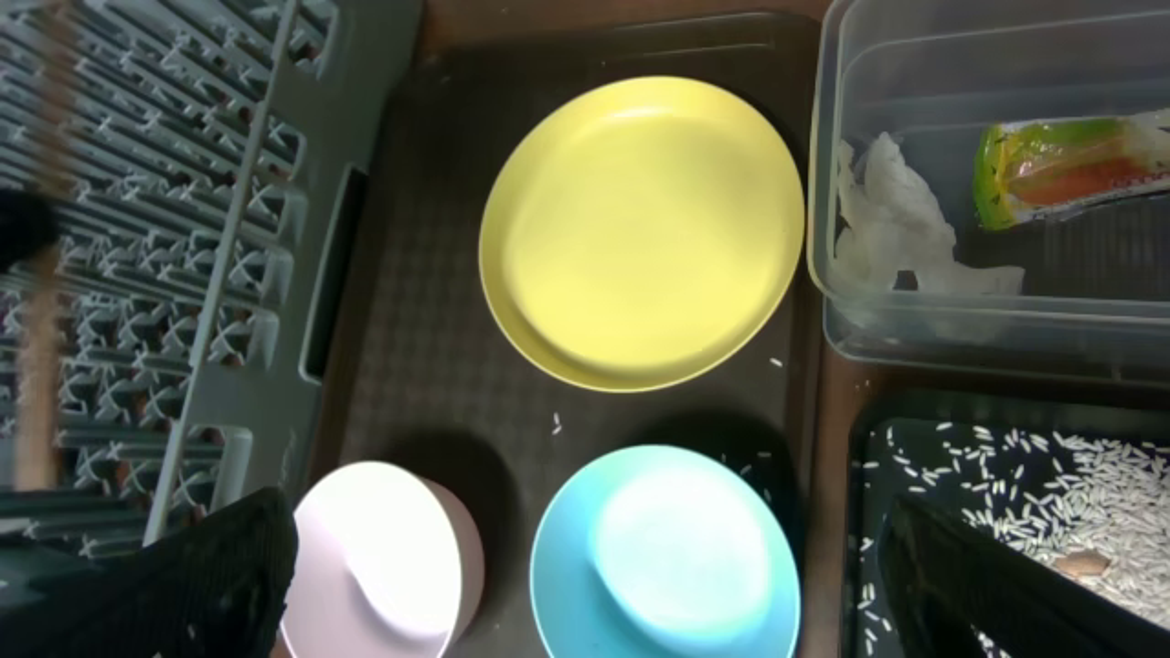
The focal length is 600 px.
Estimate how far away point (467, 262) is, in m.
0.384
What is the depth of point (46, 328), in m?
0.505
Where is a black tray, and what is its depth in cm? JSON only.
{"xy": [911, 412], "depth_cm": 27.7}
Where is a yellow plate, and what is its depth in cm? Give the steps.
Position in the image: (644, 234)
Opposite edges: (522, 352), (759, 116)
Apparent size = √((759 − 522)² + (352 − 116)²) = 334 px
Real size ≈ 18.7 cm
Distance from the camera = focal length × real size / apparent size = 600 × 18.7 / 334 = 33.6 cm
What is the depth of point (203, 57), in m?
0.509
